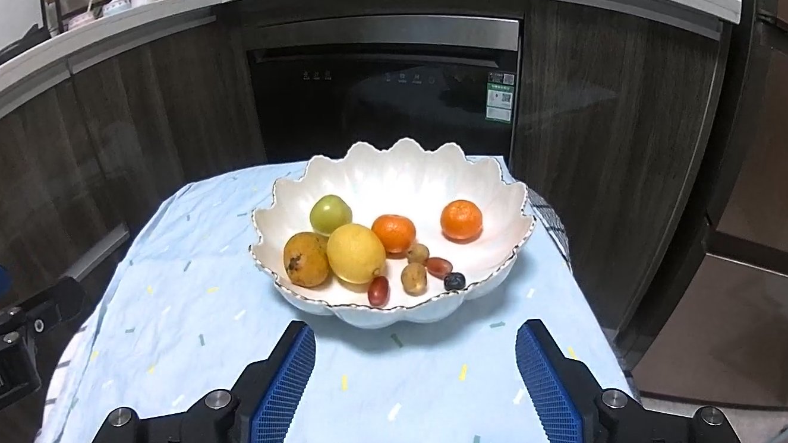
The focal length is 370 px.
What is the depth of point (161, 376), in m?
0.262
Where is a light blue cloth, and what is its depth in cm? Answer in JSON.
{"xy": [409, 413], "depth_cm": 25.2}
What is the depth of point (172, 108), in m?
0.601
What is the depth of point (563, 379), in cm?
8.2
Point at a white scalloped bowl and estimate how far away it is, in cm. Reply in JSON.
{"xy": [409, 182], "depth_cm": 46.7}
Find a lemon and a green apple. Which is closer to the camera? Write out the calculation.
Lemon: pixel (356, 250), depth ≈ 32.8 cm
Green apple: pixel (330, 214), depth ≈ 39.1 cm
Compare the depths: 32.8 < 39.1
Closer to the camera: lemon
